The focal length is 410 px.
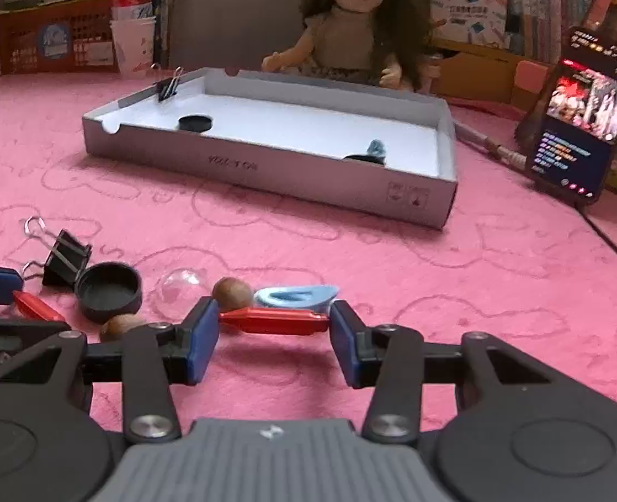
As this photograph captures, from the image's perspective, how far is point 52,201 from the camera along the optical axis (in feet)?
0.834

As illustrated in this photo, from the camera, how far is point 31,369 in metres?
0.072

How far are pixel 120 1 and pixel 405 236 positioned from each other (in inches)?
21.87

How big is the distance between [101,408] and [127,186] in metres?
0.185

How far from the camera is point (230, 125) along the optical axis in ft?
1.293

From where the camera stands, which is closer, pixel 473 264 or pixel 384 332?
pixel 384 332

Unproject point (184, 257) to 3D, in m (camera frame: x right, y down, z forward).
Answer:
(-0.069, 0.004, 0.222)

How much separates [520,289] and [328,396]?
13.7 cm

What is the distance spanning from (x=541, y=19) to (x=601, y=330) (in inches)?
20.16

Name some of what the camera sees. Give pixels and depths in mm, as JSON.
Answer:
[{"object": "blue clip", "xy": [296, 296], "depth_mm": 188}]

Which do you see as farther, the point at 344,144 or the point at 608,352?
the point at 344,144

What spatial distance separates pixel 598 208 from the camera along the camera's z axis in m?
0.318

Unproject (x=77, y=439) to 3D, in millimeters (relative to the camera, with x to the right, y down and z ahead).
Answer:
(-33, 29, 50)

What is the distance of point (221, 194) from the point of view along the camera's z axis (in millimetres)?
281

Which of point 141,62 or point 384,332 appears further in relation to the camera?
point 141,62

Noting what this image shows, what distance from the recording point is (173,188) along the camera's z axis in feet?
0.926

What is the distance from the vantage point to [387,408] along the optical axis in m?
0.066

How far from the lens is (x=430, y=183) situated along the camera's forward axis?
0.251 m
